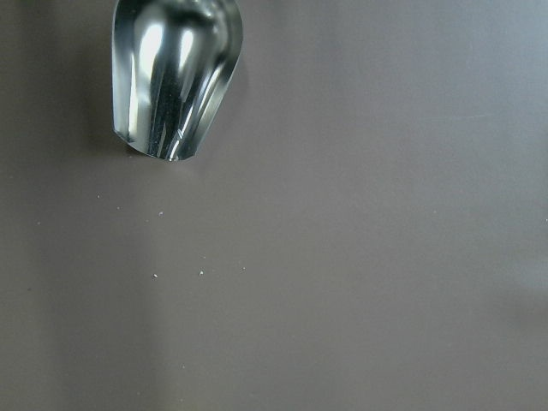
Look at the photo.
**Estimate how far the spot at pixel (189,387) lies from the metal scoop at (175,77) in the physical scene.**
27.0 centimeters

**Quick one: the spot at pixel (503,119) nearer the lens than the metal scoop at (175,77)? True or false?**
False

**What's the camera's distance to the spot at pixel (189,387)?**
35.8 centimeters

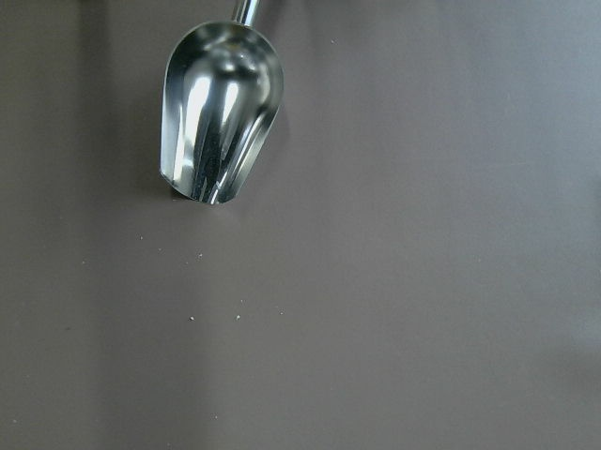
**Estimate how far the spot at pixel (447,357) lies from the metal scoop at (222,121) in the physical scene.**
28.5 centimeters

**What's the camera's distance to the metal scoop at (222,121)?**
36.5 centimeters

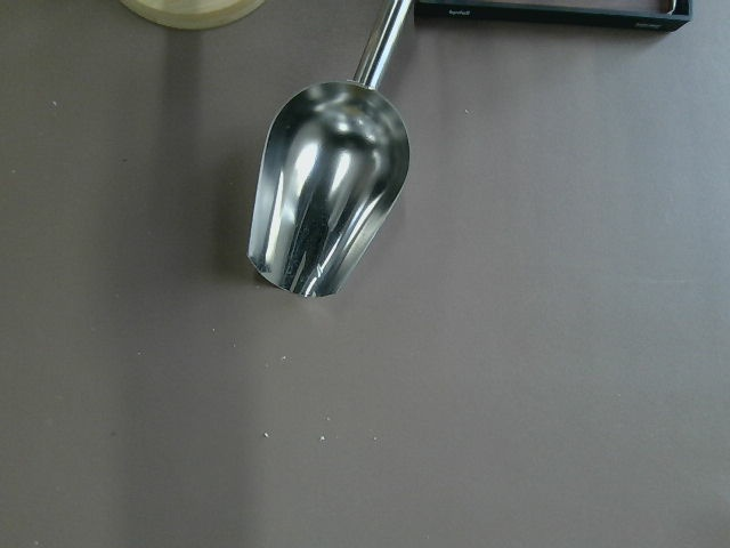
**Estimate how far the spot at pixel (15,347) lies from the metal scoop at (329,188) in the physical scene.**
24.6 centimeters

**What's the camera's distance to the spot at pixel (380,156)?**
36.5 centimeters

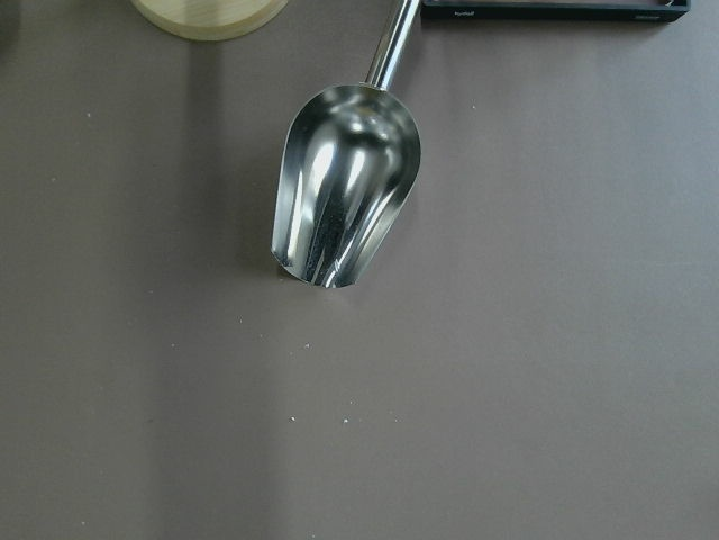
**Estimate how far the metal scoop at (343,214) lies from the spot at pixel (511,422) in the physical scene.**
20.2 centimeters

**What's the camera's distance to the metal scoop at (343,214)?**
38.0 centimeters

